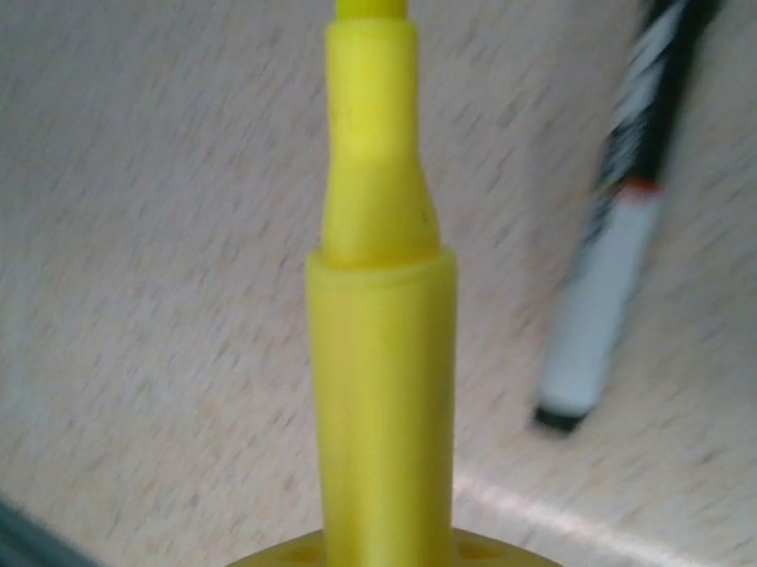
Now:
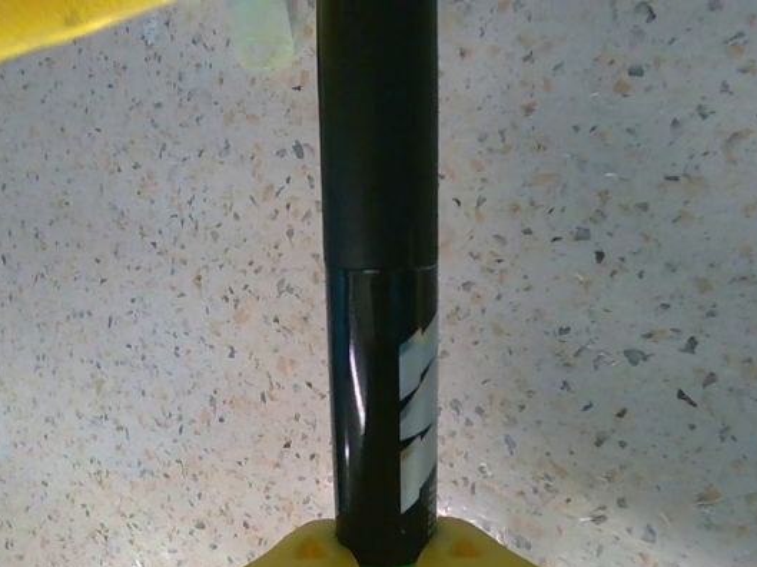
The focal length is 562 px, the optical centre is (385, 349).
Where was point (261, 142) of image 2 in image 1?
[246, 37]
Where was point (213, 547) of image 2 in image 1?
[235, 363]
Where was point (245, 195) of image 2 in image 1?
[238, 79]
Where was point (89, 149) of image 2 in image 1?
[116, 78]
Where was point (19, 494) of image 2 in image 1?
[75, 379]
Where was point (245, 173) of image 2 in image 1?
[236, 63]
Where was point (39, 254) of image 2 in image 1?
[81, 172]
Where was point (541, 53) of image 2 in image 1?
out of view
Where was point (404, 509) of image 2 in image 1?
moved
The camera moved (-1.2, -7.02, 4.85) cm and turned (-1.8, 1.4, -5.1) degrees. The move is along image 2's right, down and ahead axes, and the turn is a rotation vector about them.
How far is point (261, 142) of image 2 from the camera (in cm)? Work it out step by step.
Match in image 1: (246, 37)
Lens distortion: small
With the camera's turn undone = (246, 37) rotated by (1.8, -1.4, 5.1) degrees = (258, -1)
Disparity in y = -1 - 142 = -143 px
Pixels from centre = -1 - 349 = -350 px
Depth = (focal length * move down - pixels from centre * move ahead) / disparity = (562 * (-7.02) - (-350) * 4.85) / (-143) = (-3945.24 - (-1697.5)) / (-143) = -2247.74 / (-143) = 15.7 cm
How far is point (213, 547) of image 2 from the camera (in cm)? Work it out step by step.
Match in image 1: (235, 363)
Lens distortion: small
With the camera's turn undone = (235, 363) rotated by (1.8, -1.4, 5.1) degrees = (220, 331)
Disparity in y = 331 - 547 = -216 px
Pixels from centre = 331 - 349 = -18 px
Depth = (focal length * move down - pixels from centre * move ahead) / disparity = (562 * (-7.02) - (-18) * 4.85) / (-216) = (-3945.24 - (-87.3)) / (-216) = -3857.94 / (-216) = 17.9 cm
